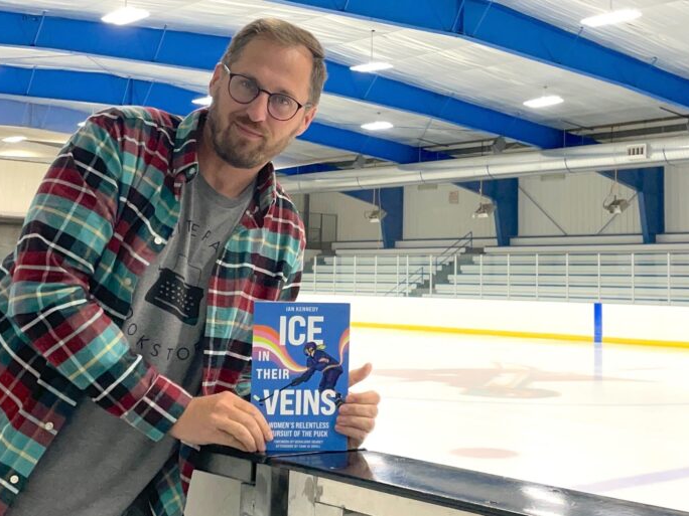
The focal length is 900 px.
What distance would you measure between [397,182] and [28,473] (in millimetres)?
21404

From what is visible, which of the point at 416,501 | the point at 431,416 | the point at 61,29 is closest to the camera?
the point at 416,501

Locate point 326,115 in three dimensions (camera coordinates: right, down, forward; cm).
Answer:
(-39, -315, 1987)

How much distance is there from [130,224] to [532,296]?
15.7 m

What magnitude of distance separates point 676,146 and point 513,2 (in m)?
6.05

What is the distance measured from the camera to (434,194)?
2691 centimetres

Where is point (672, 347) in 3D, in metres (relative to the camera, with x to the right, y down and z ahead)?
(5.29, 1.45, 14.45)

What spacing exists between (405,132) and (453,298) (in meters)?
5.53

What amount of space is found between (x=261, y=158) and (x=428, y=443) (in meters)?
4.52

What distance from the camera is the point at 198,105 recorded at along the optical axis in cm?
1813

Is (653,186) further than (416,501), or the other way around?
(653,186)

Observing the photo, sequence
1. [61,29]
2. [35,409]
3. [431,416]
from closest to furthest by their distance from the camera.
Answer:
[35,409] < [431,416] < [61,29]

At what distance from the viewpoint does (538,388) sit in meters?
8.87

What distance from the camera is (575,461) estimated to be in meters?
5.36

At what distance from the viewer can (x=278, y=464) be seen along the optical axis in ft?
4.54

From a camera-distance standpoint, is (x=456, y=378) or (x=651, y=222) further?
(x=651, y=222)

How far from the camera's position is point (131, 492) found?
1580mm

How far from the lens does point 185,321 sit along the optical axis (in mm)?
1604

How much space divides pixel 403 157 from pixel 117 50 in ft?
34.9

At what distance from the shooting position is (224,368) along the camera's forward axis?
5.44ft

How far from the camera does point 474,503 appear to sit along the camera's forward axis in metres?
1.14

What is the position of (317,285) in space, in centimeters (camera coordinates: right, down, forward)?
(-62, 64, 2112)

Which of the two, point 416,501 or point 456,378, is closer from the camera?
point 416,501
